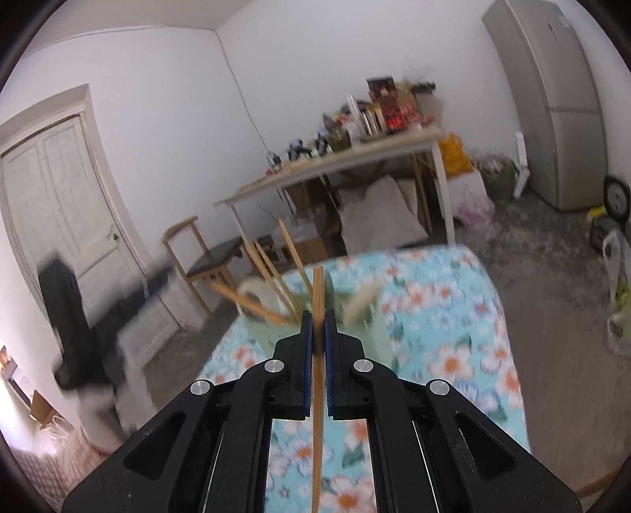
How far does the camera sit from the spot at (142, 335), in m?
1.35 metres
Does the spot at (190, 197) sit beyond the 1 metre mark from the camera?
yes
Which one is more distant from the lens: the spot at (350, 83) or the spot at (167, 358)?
the spot at (350, 83)
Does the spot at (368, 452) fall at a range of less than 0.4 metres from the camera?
yes
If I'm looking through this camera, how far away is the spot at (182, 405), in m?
0.06 metres
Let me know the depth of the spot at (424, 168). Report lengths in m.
1.55 metres
